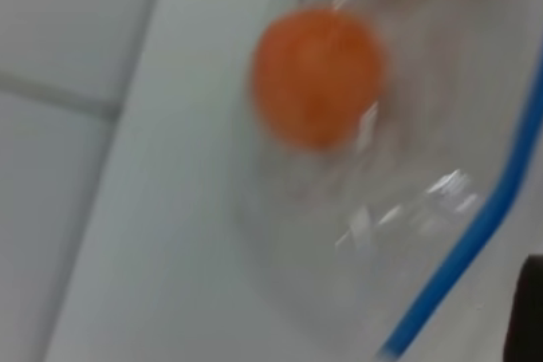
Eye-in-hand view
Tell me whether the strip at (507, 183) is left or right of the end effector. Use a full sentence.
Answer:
Relative to the gripper, the strip at (507, 183) is on the right.
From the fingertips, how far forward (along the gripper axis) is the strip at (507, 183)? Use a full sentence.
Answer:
Along the tool axis, the strip at (507, 183) sits beyond the tool tip by 0.257 metres.
